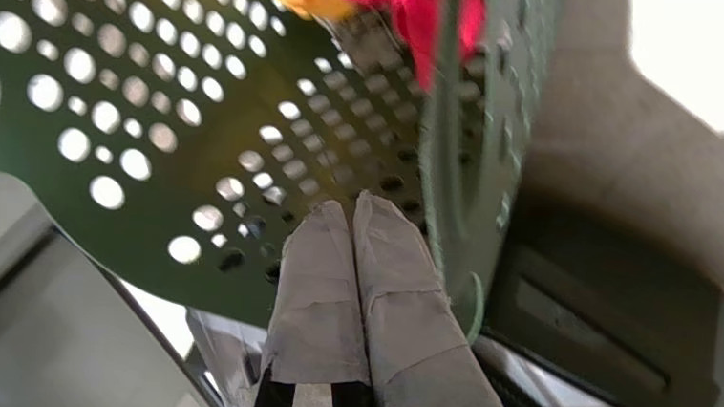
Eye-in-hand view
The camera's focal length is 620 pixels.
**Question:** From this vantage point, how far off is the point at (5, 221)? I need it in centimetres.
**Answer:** I'd estimate 99.5 cm.

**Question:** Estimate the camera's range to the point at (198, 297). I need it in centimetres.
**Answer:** Somewhere near 38.7 cm.

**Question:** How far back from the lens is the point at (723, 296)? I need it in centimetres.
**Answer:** Depth: 57.8 cm.

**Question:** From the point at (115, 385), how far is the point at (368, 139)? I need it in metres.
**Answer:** About 1.017 m, straight-line.

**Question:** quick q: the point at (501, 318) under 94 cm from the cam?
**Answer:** Yes.

